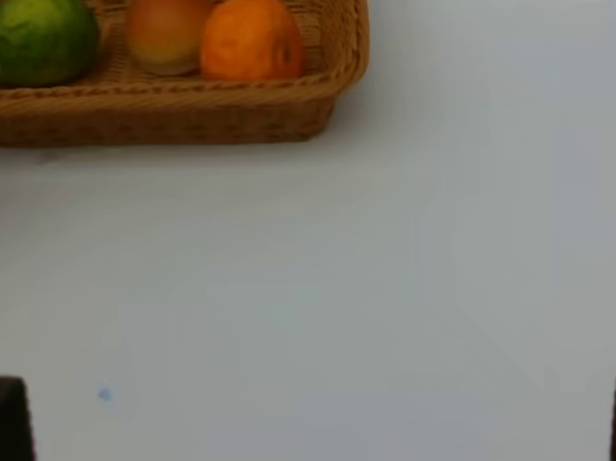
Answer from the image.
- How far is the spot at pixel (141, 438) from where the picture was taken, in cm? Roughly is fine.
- I'd say 42 cm.
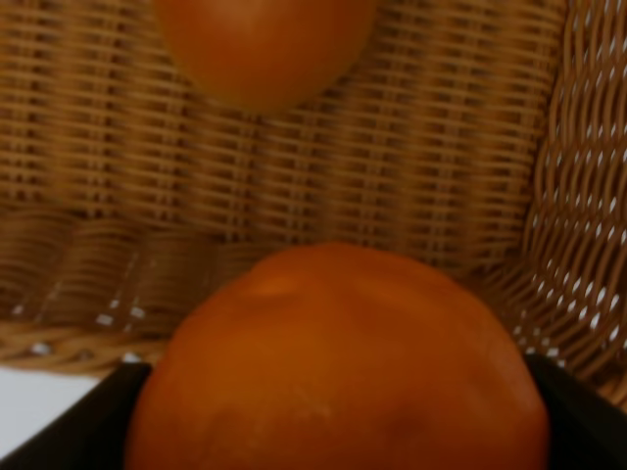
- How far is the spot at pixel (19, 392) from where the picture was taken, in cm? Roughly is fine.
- I'd say 23 cm.
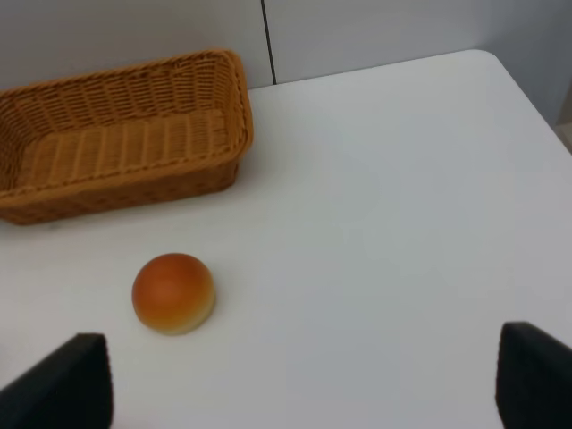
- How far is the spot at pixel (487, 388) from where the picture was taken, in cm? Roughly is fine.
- I'd say 39 cm.
